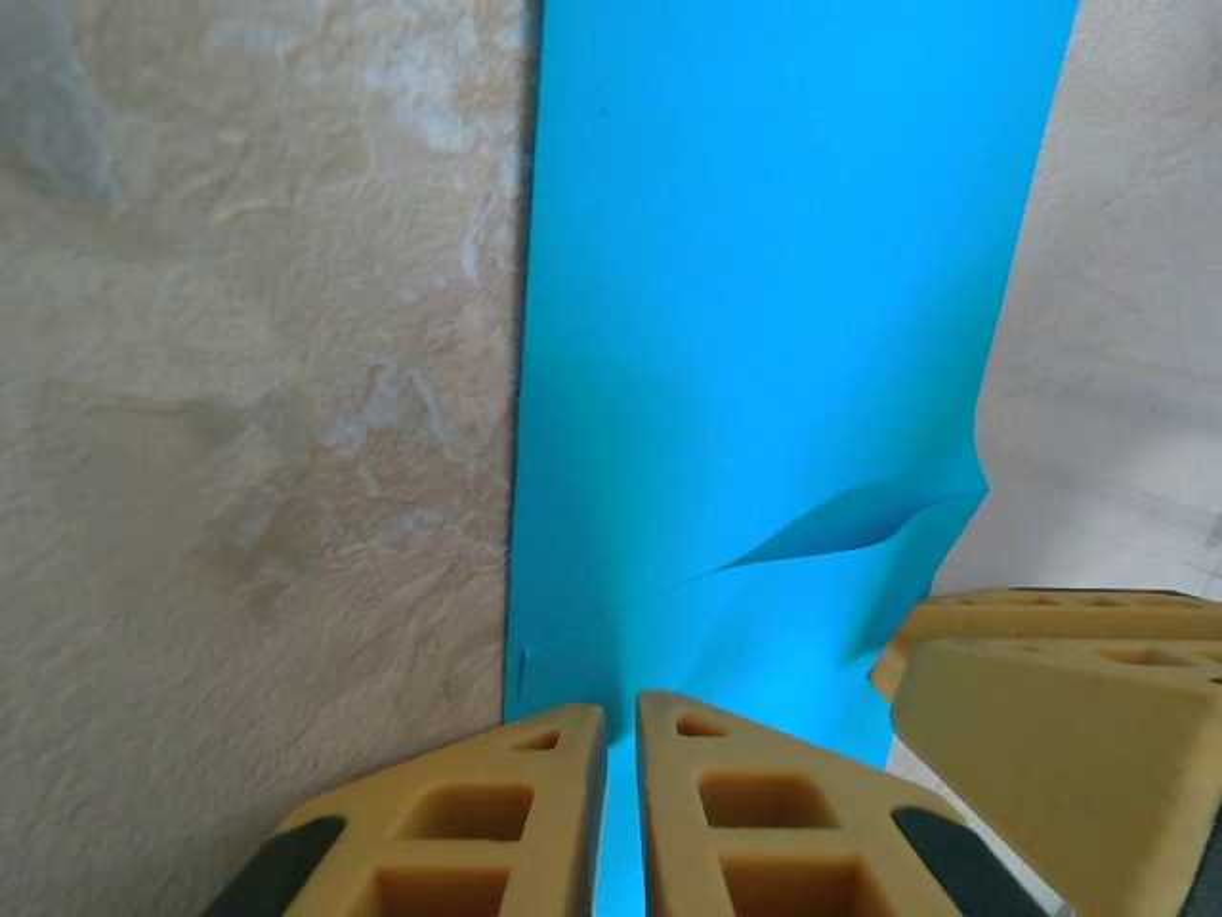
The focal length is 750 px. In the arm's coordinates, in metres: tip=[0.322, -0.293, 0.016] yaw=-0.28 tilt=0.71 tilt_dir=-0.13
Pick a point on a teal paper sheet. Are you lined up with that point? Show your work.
Teal paper sheet: pixel (783, 182)
Spot straight below the gripper: (607, 723)
Offset right in the image: about 0.024 m
Offset up in the image: about 0.064 m
Image right, in the arm's axes = (cos(yaw), sin(yaw)) = (cos(-0.28), sin(-0.28)) = (0.961, -0.276)
Image up, in the arm's axes = (-sin(yaw), cos(yaw)) = (0.276, 0.961)
Move = offset right * image right + offset up * image up = 0.024 * (0.961, -0.276) + 0.064 * (0.276, 0.961) = (0.041, 0.055) m
Goal = tip + move = (0.322, -0.293) + (0.041, 0.055) = (0.363, -0.238) m
Length of the move = sqrt(0.041^2 + 0.055^2) = 0.069 m
Lined up (within 0.02 m)? 0.069 >= 0.02, so no
